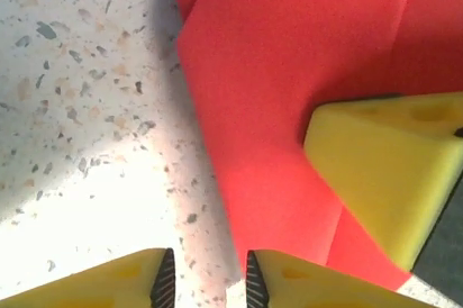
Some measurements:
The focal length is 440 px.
To land the fingertips on the red sheet at (x=328, y=2), translate the gripper 29 millimetres right, 47 millimetres up and 41 millimetres forward.
